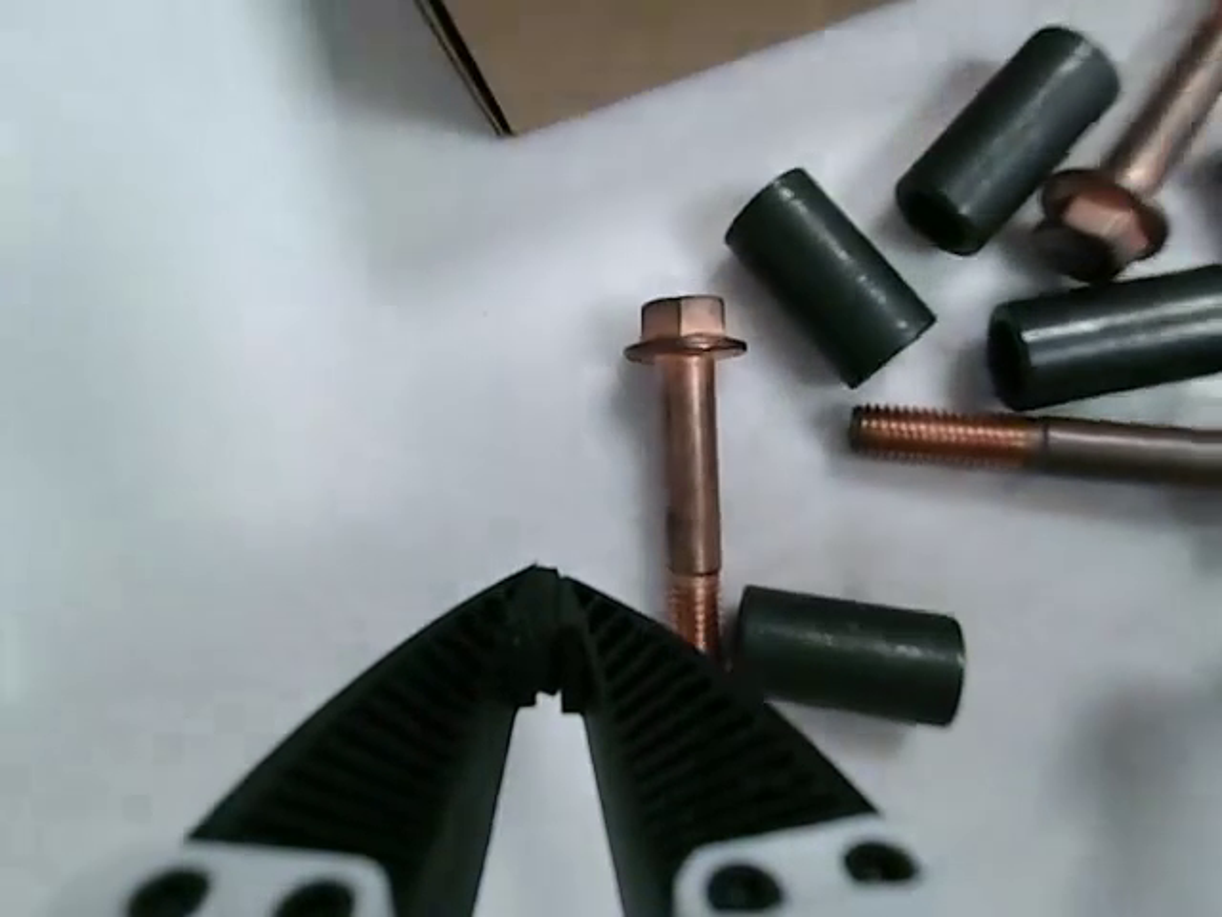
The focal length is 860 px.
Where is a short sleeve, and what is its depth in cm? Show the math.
Location: (848, 656)
Edges: (731, 640), (966, 674)
Apparent span = sqrt((966 - 731)^2 + (674 - 640)^2) = 237 px
Actual span ≈ 3.7 cm
Distance from the camera = focal length * actual span / apparent span = 860 * 3.7 / 237 = 13.4 cm
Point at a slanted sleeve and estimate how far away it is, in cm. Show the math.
Location: (831, 272)
Edges: (757, 193), (894, 355)
Apparent span = sqrt((894 - 757)^2 + (355 - 193)^2) = 212 px
Actual span ≈ 3.5 cm
Distance from the camera = focal length * actual span / apparent span = 860 * 3.5 / 212 = 14.2 cm
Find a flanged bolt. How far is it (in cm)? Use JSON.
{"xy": [694, 461], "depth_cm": 15.0}
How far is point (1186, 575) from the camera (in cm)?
14.5
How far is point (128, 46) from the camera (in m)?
0.179
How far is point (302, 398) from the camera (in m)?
0.166
